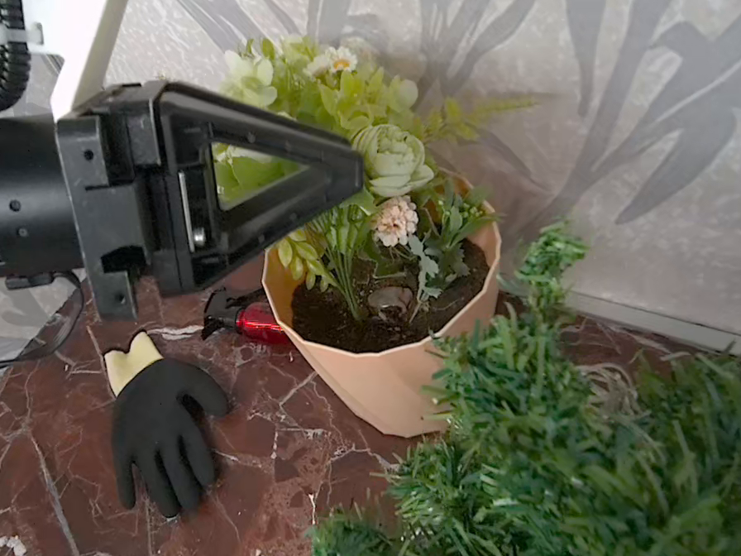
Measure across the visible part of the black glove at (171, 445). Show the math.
Actual size ≈ 17.1 cm
Edge pixels: (165, 358), (176, 514)
Apparent size = √((176 - 165)² + (514 - 358)²) = 156 px
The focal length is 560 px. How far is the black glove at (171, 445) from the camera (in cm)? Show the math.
Distance from the camera = focal length × actual size / apparent size = 560 × 17.1 / 156 = 61.4 cm
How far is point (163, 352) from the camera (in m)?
0.715
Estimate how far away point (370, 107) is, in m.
0.377
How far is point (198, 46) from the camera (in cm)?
66.6
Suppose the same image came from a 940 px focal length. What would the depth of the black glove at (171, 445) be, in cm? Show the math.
Distance from the camera = focal length × actual size / apparent size = 940 × 17.1 / 156 = 103.0 cm
